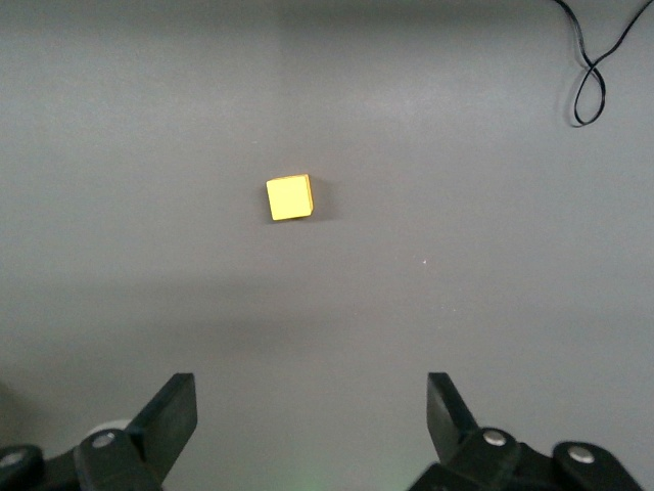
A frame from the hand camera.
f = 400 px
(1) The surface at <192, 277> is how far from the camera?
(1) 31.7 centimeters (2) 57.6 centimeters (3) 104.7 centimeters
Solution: 2
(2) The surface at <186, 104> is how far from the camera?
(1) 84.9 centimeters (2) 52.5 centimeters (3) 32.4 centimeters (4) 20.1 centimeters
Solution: 2
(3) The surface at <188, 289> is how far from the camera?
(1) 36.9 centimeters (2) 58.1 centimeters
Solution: 2
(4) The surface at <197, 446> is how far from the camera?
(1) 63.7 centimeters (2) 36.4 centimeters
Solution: 1
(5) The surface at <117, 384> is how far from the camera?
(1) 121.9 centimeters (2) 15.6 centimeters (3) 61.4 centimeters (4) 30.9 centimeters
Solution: 3
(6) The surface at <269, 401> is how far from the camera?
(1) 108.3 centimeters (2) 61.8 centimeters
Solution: 2
